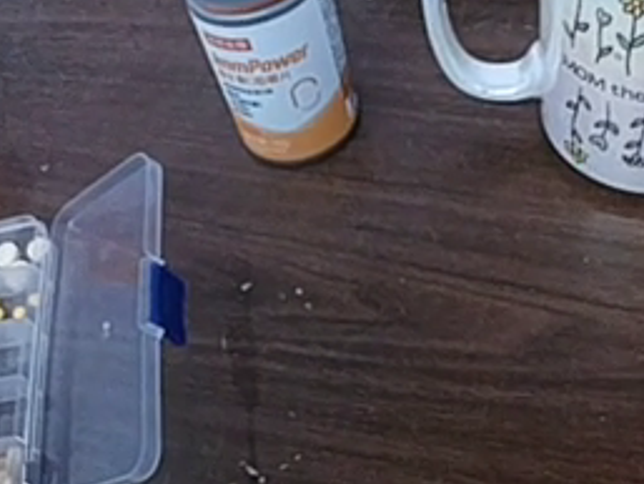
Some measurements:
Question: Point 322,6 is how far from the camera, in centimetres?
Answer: roughly 30.5 cm

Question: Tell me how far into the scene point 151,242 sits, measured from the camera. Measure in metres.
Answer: roughly 0.304 m

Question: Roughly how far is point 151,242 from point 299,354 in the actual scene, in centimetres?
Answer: roughly 6.8 cm

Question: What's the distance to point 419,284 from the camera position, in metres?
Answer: roughly 0.319 m

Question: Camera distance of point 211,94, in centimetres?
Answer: roughly 39.7 cm

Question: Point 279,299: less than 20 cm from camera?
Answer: nope

